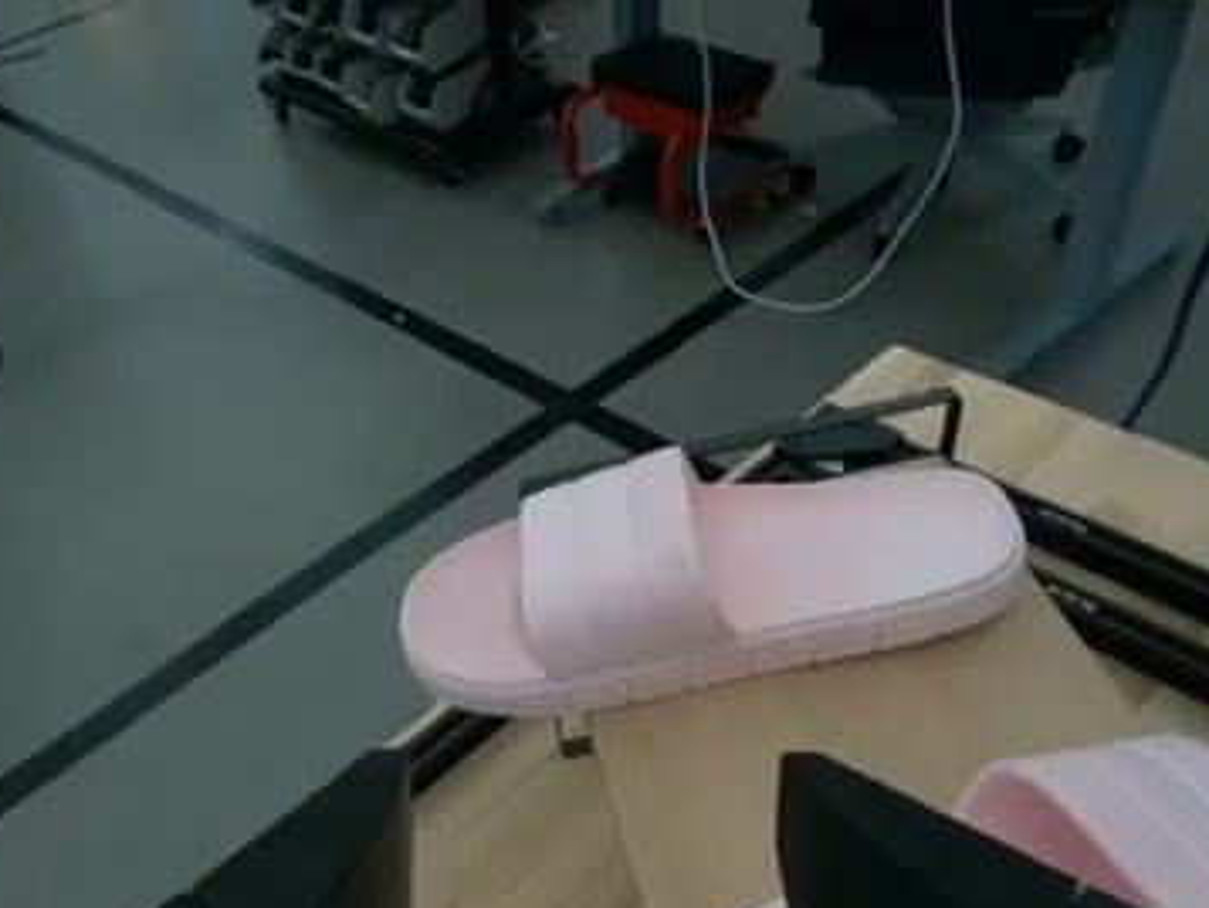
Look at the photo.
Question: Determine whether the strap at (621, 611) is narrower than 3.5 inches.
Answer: Yep.

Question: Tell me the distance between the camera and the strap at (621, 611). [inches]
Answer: 15.7

